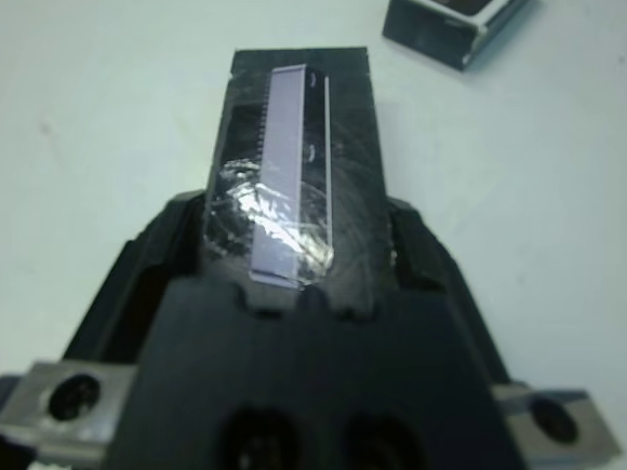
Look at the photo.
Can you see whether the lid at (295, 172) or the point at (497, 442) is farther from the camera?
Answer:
My answer is the lid at (295, 172).
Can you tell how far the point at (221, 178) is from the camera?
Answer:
Close to 95 mm.
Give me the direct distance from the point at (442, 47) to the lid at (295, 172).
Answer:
~123 mm
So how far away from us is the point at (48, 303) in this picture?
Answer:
About 102 mm from the camera.
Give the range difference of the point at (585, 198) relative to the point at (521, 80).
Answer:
-34 mm, approximately.
